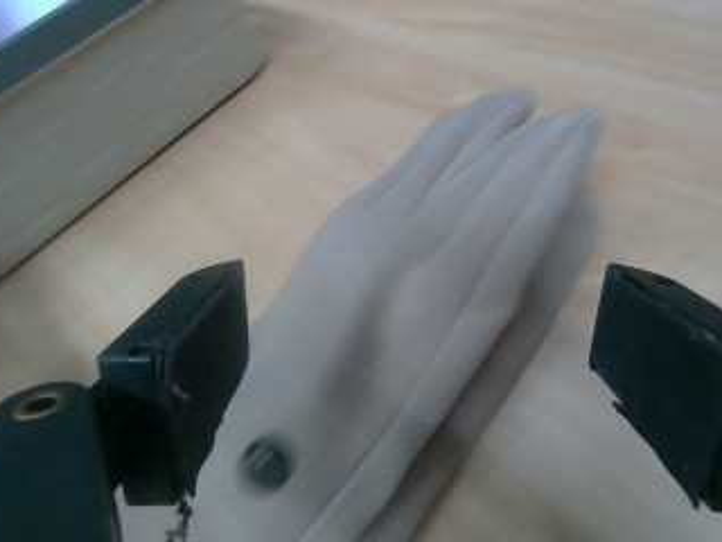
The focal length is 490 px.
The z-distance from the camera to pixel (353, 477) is 143 mm.
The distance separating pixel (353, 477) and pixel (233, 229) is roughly 138 mm.
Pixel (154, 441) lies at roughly 69 mm from the camera.
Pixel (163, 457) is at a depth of 70 mm.
